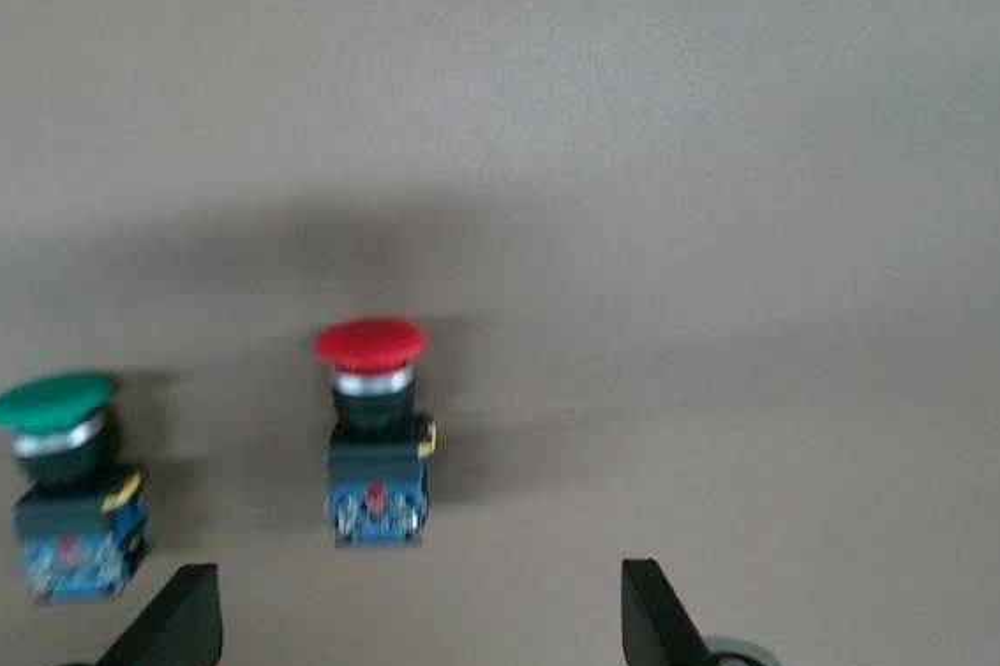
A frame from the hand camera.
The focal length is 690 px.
Does the ray from the fingers go within 5cm of the red button located at (373, 430)? (Y/N)
Answer:
Y.
left or right of the gripper, the green button located at (66, 474)?
Answer:
Left.
Along the approach direction, how far must the gripper still advance to reach the red button located at (373, 430)?
Answer:
8.3cm.
tcp to the green button located at (66, 474) along the approach axis, how far
Answer:
8.0cm.
